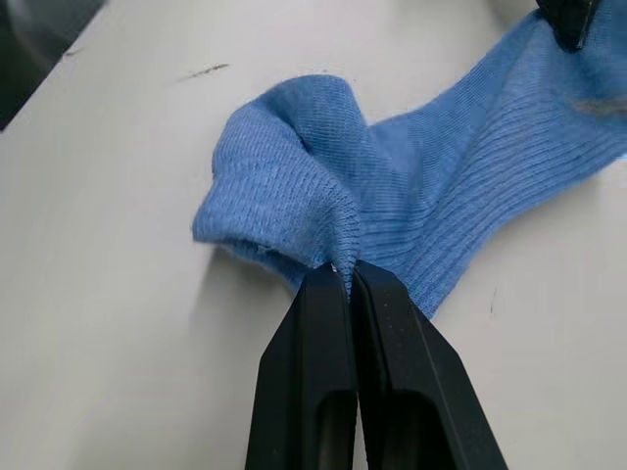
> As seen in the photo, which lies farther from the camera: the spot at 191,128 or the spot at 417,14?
The spot at 417,14
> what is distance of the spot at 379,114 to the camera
143 millimeters
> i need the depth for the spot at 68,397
95 millimeters
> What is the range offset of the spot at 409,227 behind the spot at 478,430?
60 millimeters
